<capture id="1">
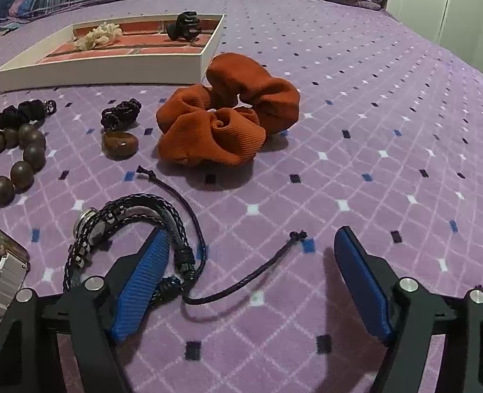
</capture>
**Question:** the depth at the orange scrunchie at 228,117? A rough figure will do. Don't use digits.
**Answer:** Fourteen centimetres.

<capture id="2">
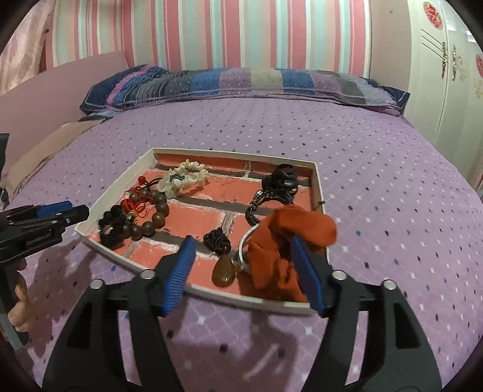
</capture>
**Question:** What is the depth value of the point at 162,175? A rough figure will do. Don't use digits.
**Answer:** Thirty-three centimetres.

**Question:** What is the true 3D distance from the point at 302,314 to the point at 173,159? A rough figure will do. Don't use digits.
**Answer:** Thirty-four centimetres.

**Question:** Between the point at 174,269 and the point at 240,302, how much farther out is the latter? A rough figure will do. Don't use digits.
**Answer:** Seven centimetres.

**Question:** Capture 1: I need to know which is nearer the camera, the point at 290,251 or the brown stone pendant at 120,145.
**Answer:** The point at 290,251.

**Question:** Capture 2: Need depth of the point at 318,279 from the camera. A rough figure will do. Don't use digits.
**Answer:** Seven centimetres.

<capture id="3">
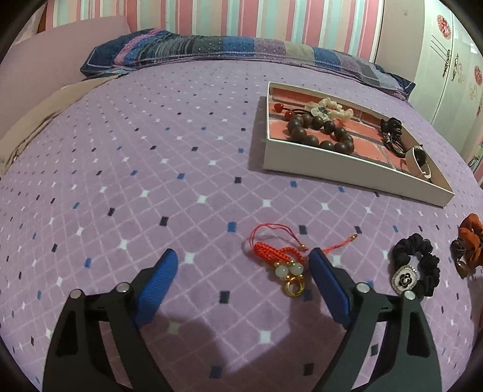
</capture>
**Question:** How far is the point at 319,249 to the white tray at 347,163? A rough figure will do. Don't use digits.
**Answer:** Ten centimetres.

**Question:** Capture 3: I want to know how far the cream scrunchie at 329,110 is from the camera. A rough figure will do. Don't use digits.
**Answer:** Twenty-six centimetres.

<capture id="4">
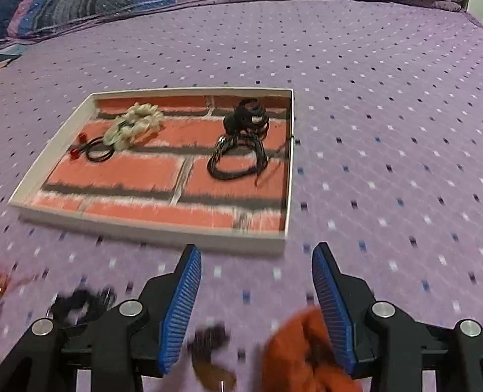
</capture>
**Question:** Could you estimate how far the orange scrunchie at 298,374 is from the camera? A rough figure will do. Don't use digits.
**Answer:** Sixteen centimetres.

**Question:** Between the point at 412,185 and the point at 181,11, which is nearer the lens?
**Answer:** The point at 412,185.

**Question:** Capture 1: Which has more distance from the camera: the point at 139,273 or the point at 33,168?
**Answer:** The point at 33,168.

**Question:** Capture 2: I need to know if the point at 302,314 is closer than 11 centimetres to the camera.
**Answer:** No.

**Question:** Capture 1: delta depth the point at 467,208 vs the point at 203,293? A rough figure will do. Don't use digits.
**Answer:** Three centimetres.

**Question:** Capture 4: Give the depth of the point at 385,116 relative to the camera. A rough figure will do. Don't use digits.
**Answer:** Thirty-eight centimetres.

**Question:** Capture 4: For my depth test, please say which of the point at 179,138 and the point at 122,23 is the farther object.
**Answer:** The point at 122,23.

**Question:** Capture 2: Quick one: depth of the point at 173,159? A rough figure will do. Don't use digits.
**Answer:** Thirty-six centimetres.

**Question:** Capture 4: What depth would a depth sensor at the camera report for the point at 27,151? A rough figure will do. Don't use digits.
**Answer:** Forty-two centimetres.

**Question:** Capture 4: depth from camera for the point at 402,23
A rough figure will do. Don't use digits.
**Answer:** Sixty-eight centimetres.

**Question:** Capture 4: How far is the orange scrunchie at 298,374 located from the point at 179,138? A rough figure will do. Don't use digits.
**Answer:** Thirty-one centimetres.

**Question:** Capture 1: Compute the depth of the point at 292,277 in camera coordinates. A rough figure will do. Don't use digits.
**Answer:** Twelve centimetres.

